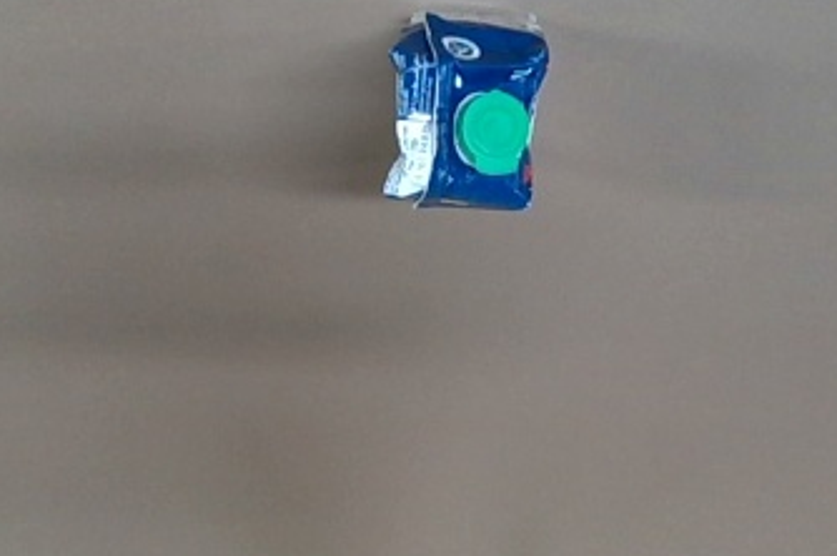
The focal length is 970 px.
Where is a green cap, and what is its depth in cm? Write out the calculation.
Location: (492, 121)
Edges: (492, 91), (492, 174)
Size in the image = 174 − 91 = 83 px
Physical size ≈ 3.4 cm
Depth = focal length × physical size / size in the image = 970 × 3.4 / 83 = 39.7 cm
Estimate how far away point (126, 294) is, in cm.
66.5
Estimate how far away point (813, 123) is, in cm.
59.9
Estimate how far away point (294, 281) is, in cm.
65.5
